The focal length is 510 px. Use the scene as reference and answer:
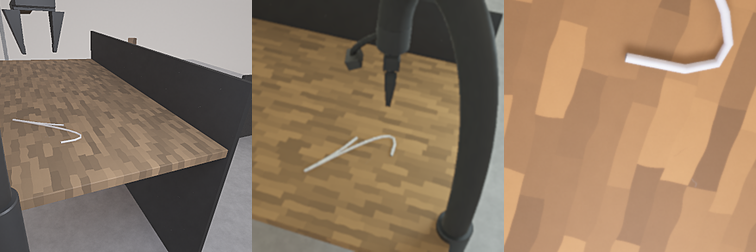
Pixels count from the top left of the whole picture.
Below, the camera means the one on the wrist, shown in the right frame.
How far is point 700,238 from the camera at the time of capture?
16.92 inches

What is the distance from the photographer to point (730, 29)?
355 millimetres

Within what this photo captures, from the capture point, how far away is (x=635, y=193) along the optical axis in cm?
40.7

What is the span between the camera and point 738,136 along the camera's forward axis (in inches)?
15.58

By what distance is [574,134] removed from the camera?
382mm

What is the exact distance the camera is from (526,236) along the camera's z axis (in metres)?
0.413

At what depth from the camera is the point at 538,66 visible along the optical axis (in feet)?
1.174

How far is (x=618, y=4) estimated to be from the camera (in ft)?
1.136

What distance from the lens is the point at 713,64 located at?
364 millimetres
